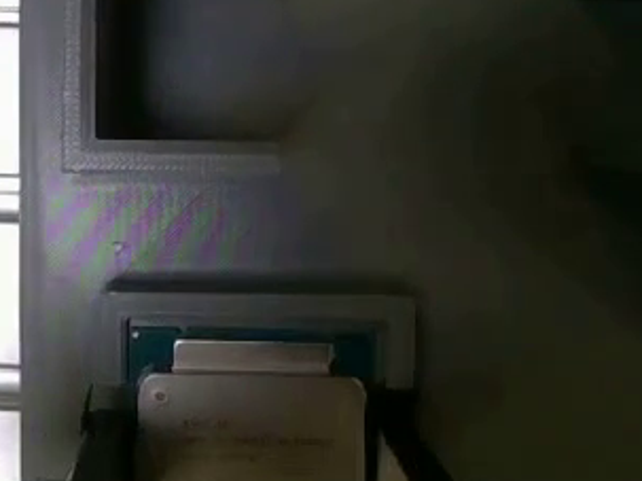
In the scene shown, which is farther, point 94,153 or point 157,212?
point 157,212

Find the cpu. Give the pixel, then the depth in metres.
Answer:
(248, 479), 0.158 metres

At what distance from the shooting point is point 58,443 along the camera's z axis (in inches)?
6.48

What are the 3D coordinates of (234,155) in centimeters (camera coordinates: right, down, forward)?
(-1.3, -1.3, 12.4)

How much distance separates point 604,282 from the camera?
17.6cm

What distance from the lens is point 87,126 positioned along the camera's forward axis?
0.122 metres

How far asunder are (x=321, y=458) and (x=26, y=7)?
0.337 ft

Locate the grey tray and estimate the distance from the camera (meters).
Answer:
[204, 227], 0.162 meters

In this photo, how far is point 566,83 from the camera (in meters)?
0.169

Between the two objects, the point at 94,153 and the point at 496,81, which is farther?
the point at 496,81

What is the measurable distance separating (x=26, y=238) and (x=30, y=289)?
0.010 metres

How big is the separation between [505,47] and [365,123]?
0.031 m

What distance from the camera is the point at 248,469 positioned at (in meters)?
0.158

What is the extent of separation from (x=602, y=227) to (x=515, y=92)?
0.104 feet

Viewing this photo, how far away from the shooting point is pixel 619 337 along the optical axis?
0.178m

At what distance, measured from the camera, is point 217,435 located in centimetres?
15.6

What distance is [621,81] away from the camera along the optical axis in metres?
0.170

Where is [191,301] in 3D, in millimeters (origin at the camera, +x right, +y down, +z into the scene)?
(-25, 12, 158)

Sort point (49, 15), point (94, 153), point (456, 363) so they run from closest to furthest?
point (94, 153)
point (49, 15)
point (456, 363)
